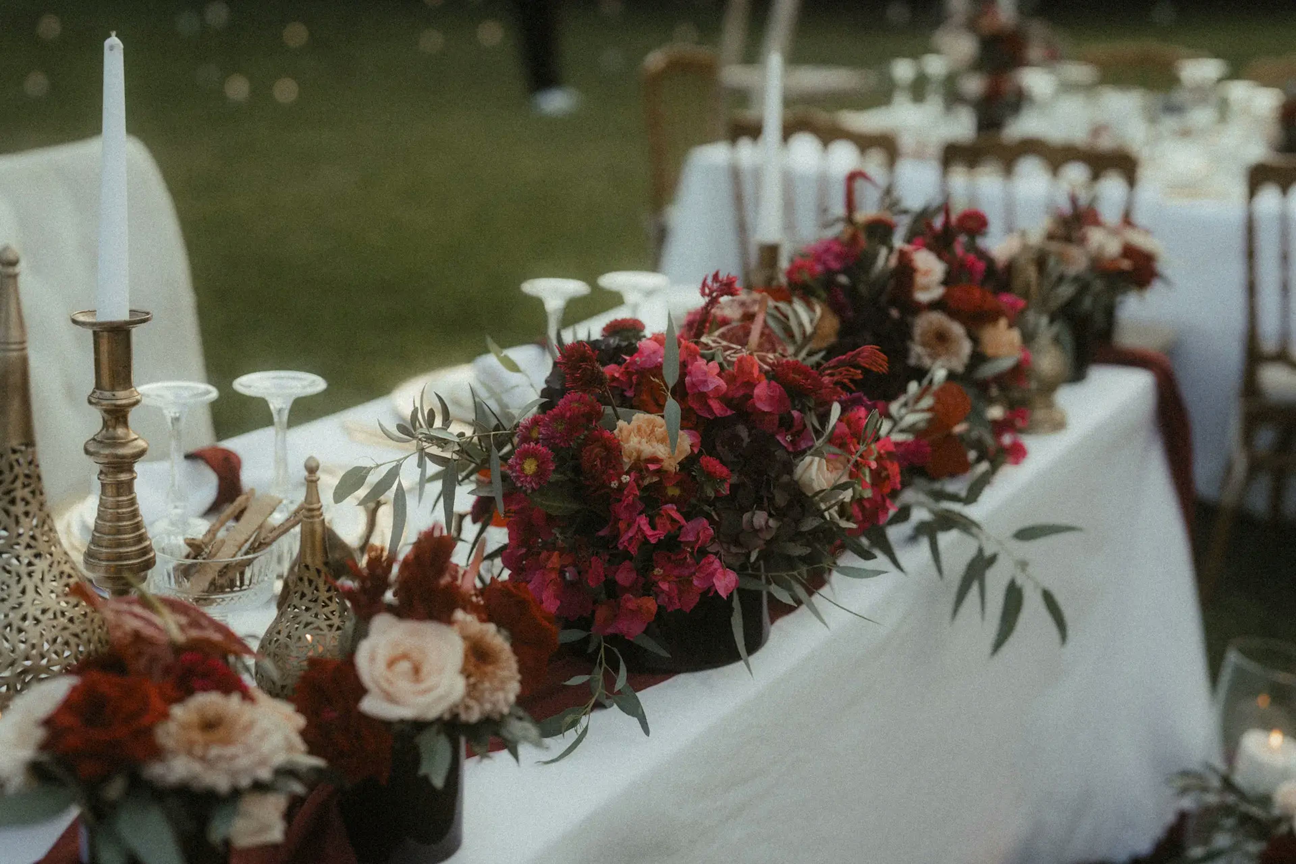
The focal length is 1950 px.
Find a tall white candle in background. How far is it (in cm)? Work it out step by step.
Location: (113, 195)
Edge pixels: (113, 34), (113, 319)
Apparent size = 319 - 34 = 285 px
Actual size ≈ 22.5 cm
Distance from the camera = focal length * actual size / apparent size = 1950 * 22.5 / 285 = 153.9 cm
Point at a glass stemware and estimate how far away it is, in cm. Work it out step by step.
Location: (175, 417)
Edge pixels: (177, 382), (178, 536)
Apparent size = sqrt((178 - 177)^2 + (536 - 382)^2) = 154 px
Actual size ≈ 13.9 cm
Distance from the camera = focal length * actual size / apparent size = 1950 * 13.9 / 154 = 176.0 cm
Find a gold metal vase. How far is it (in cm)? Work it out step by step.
Location: (303, 605)
Edge pixels: (288, 696), (316, 460)
Apparent size = sqrt((316 - 288)^2 + (696 - 460)^2) = 238 px
Actual size ≈ 18.7 cm
Distance from the camera = focal length * actual size / apparent size = 1950 * 18.7 / 238 = 153.2 cm
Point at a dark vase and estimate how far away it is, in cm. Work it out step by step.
Location: (701, 634)
Edge pixels: (626, 660), (769, 612)
Apparent size = sqrt((769 - 626)^2 + (660 - 612)^2) = 151 px
Actual size ≈ 13.2 cm
Distance from the camera = focal length * actual size / apparent size = 1950 * 13.2 / 151 = 170.5 cm
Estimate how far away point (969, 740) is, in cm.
222.3
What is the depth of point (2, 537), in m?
1.502
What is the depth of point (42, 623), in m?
1.511
